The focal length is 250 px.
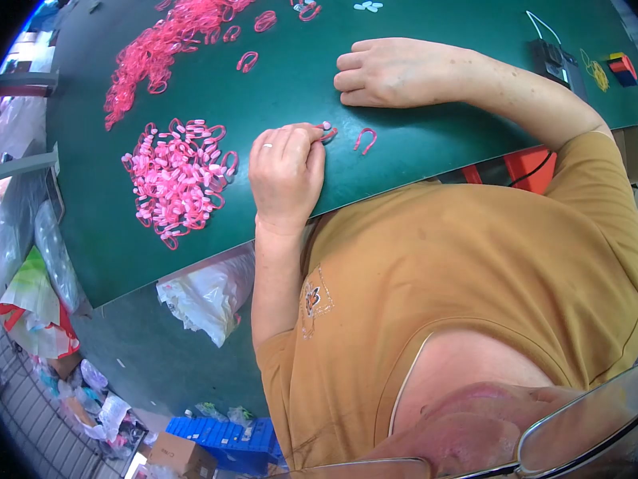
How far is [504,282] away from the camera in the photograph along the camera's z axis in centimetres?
14.6

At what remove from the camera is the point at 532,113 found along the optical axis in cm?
15.8

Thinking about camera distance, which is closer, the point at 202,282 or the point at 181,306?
the point at 181,306

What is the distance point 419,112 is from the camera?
28.6cm

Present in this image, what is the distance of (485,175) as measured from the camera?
883 millimetres

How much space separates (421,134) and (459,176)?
2.829 ft

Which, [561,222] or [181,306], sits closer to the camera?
[561,222]

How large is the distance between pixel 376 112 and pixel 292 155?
0.467 feet

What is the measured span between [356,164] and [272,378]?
291 millimetres

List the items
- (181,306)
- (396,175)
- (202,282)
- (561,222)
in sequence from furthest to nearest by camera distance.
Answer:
(202,282), (181,306), (396,175), (561,222)

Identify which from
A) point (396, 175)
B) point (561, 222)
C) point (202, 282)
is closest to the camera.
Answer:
point (561, 222)

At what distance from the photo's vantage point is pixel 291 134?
238 mm

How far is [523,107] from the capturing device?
160mm

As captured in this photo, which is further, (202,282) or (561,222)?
(202,282)

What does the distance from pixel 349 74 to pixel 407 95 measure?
66 mm

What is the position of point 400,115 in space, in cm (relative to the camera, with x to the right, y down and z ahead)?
(10.8, -16.8, 28.7)

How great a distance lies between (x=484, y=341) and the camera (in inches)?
5.16

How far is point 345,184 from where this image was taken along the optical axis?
314 millimetres

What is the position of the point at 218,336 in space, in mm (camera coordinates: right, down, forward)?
(-350, 329, 746)

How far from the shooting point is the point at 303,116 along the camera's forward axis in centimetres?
29.0

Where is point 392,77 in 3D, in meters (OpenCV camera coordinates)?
(0.068, -0.156, 0.191)

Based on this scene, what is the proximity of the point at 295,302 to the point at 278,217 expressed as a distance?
0.132 metres

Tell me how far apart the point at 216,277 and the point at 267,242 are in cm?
62.9
